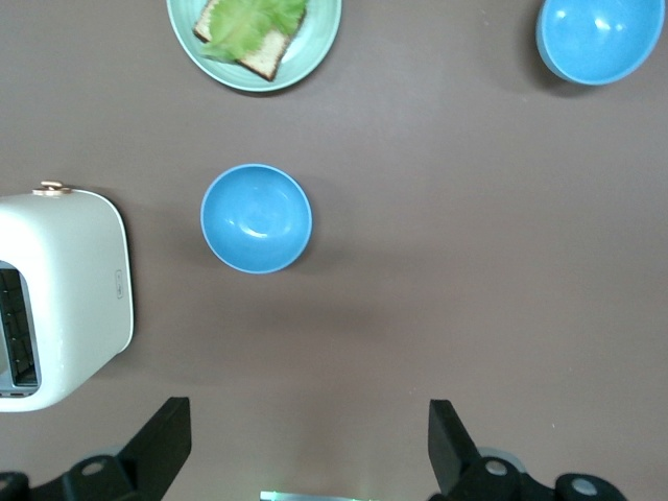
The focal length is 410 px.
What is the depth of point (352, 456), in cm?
63.8
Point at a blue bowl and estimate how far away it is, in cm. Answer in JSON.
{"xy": [256, 218], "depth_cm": 53.2}
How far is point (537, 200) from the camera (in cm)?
54.7
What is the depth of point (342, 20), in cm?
49.1
